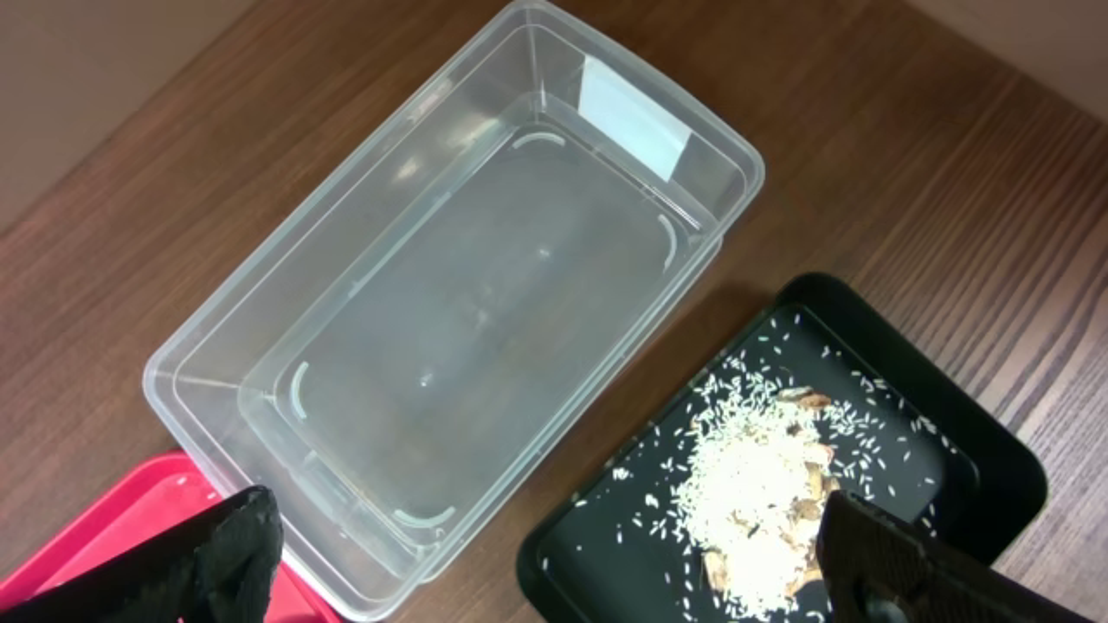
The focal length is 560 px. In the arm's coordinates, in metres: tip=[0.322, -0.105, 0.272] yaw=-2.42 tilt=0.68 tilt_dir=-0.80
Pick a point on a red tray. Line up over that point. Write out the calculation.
Red tray: at (163, 492)
Where the gripper would land: (565, 471)
Error right in the image ≈ -0.272 m
Error up in the image ≈ -0.018 m
Image right, in the arm's axes = (cos(yaw), sin(yaw)) = (cos(-2.42), sin(-2.42)) = (-0.751, -0.661)
Image up, in the arm's axes = (-sin(yaw), cos(yaw)) = (0.661, -0.751)
Move = error right × image right + error up × image up = -0.272 × (-0.751, -0.661) + (-0.018) × (0.661, -0.751) = (0.192, 0.193) m
Goal = tip + move = (0.322, -0.105) + (0.192, 0.193) = (0.514, 0.088) m
Distance to move = √(0.192² + 0.193²) = 0.272 m
Lined up before the move (within 0.02 m)? 0.272 ≥ 0.02, so no
